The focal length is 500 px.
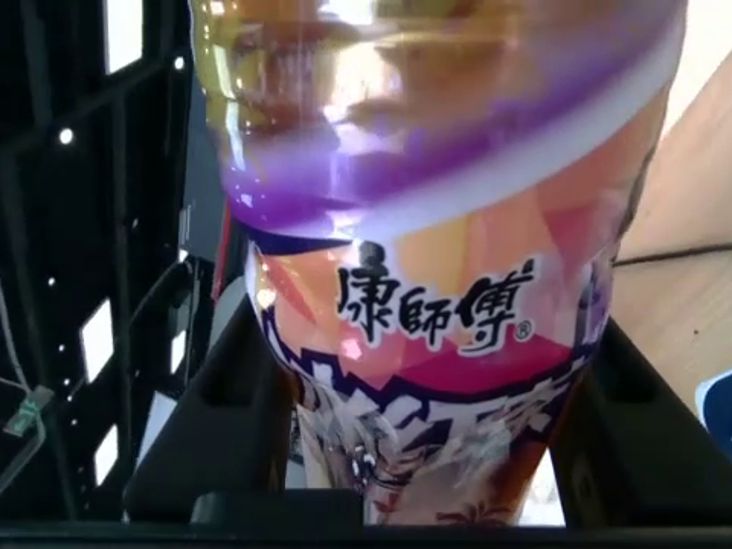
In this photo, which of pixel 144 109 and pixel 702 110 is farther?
pixel 144 109

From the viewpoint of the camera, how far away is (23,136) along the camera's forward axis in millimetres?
2696

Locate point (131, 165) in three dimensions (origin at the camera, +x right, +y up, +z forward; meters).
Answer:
(-1.602, 0.747, 3.479)

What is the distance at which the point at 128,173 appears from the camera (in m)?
3.470

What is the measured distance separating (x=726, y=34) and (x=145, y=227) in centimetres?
392.4

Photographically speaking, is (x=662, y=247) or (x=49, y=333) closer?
(x=662, y=247)

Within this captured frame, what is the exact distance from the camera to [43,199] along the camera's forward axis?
2.900 m

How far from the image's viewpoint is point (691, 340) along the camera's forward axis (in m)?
0.319

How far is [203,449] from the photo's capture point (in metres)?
0.073

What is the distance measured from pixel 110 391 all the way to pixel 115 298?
75.1 cm

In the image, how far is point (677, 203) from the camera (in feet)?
1.251

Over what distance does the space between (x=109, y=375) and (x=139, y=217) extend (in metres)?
1.213

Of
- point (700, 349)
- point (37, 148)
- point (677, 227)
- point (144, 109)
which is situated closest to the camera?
point (700, 349)

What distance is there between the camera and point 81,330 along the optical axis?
3.446 meters

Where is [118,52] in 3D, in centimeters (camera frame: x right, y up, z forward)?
(-152.7, 136.9, 313.0)

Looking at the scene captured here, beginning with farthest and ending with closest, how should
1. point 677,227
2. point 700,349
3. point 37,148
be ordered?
point 37,148, point 677,227, point 700,349

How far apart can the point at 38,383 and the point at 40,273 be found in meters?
0.733

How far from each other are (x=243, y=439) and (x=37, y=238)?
3427mm

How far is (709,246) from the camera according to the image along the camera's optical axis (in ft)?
1.094

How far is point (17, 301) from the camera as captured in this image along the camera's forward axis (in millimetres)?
2925

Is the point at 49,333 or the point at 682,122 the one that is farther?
the point at 49,333

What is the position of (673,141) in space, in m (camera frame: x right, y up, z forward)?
(0.251, 0.109, 0.408)

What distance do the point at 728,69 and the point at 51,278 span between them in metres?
3.507
